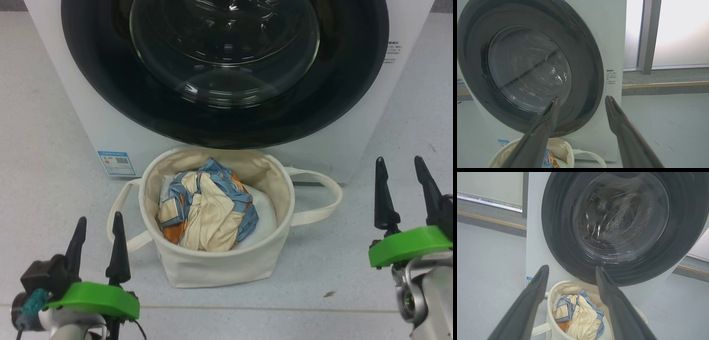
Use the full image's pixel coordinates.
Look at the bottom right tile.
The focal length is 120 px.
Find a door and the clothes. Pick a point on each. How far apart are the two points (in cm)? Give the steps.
Door: at (557, 232), depth ≈ 39.8 cm
Clothes: at (576, 316), depth ≈ 42.5 cm
Gap in the image plane ≈ 30.0 cm
Depth gap = 42.5 − 39.8 = 2.7 cm
Distance = √(gap in the image plane² + depth gap²) = √(30.0² + 2.7²) = 30.1 cm
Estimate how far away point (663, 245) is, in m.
0.392
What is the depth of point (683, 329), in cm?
68.5
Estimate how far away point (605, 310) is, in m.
0.536
